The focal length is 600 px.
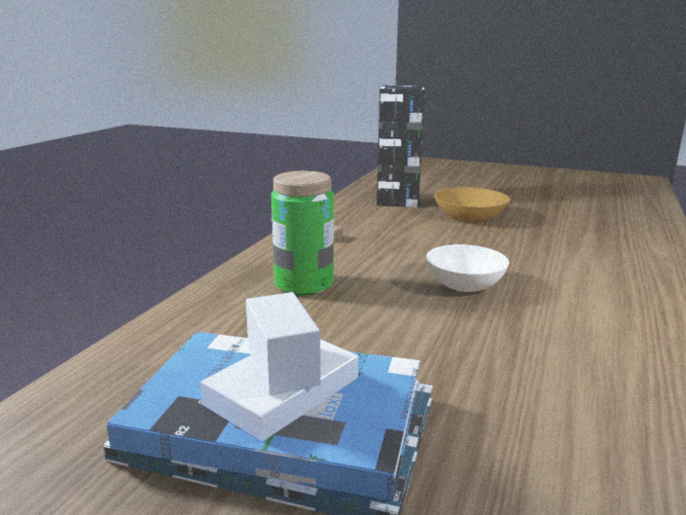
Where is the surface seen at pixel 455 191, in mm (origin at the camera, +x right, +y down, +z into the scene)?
(199, -117, 1058)

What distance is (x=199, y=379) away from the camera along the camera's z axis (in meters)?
0.48

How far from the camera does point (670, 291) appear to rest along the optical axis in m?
0.74

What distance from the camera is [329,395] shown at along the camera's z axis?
0.46 meters

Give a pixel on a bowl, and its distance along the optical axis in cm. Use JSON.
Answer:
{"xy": [466, 263], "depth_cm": 78.3}

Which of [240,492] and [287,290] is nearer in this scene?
[240,492]

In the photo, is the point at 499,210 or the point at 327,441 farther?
the point at 499,210

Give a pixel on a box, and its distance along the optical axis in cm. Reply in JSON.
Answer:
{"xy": [400, 145], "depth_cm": 103.6}

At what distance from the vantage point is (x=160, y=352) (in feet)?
1.94

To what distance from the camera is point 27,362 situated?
192.5cm

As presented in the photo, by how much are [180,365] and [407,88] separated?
68.3 cm

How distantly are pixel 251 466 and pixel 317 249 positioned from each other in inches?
12.87

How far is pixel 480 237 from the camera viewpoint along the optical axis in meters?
0.93

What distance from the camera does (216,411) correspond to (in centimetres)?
43.9

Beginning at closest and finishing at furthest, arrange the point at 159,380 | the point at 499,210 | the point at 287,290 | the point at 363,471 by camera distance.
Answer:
the point at 363,471, the point at 159,380, the point at 287,290, the point at 499,210

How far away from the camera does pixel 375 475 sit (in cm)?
38.8

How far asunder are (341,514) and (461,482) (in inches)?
3.62

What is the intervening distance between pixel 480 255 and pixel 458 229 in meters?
0.19

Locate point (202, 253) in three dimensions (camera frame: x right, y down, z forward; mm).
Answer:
(-671, -19, 2858)
